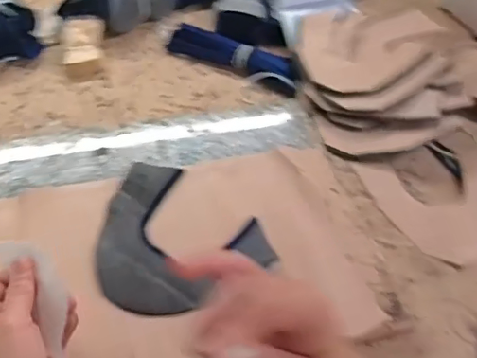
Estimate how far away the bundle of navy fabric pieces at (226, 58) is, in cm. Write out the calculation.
Endpoints: (170, 34), (298, 81)
True size ≈ 19.0 cm
Size in the image = √((298 - 170)² + (81 - 34)²) = 136 px
Focal length ≈ 540 px
Distance from the camera = focal length × true size / size in the image = 540 × 19.0 / 136 = 75.4 cm
